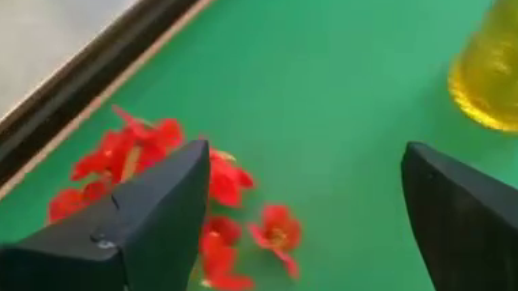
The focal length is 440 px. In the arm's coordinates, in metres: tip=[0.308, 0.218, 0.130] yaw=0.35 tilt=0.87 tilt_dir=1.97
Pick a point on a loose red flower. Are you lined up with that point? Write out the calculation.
Loose red flower: pixel (276, 230)
Where the gripper would land if lowered vertically: (302, 254)
Gap right in the picture ≈ -0.015 m
Gap up in the picture ≈ 0.013 m
Picture right, in the arm's axes = (cos(yaw), sin(yaw)) = (cos(0.35), sin(0.35)) = (0.939, 0.343)
Picture up, in the arm's axes = (-sin(yaw), cos(yaw)) = (-0.343, 0.939)
Move = gap right × picture right + gap up × picture up = -0.015 × (0.939, 0.343) + 0.013 × (-0.343, 0.939) = (-0.019, 0.007) m
Target = tip + move = (0.308, 0.218) + (-0.019, 0.007) = (0.289, 0.225) m
Length of the move = √((-0.019)² + 0.007²) = 0.02025 m
Lined up (within 0.02 m)? 0.02025 ≥ 0.02, so no
